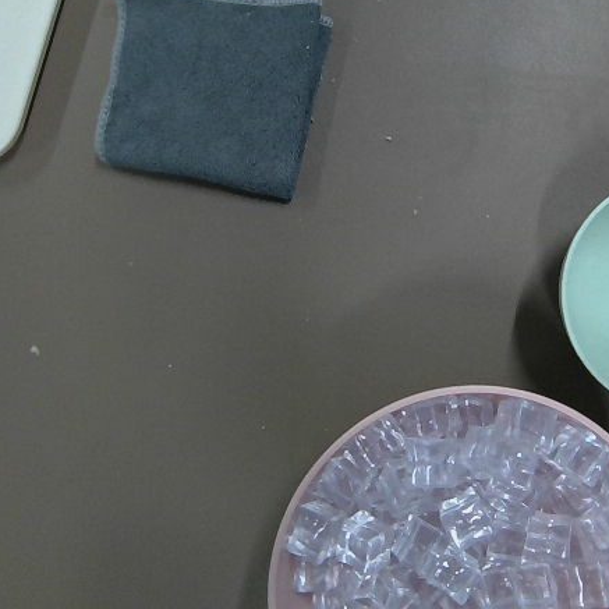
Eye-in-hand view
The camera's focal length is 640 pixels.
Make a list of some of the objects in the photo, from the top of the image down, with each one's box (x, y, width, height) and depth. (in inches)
clear plastic cube: [495, 399, 62, 51]; 12.6 in
clear plastic cube: [439, 486, 53, 64]; 13.5 in
clear plastic cube: [287, 500, 54, 64]; 12.8 in
clear plastic cube: [334, 510, 59, 64]; 13.2 in
clear plastic cube: [523, 511, 50, 53]; 13.8 in

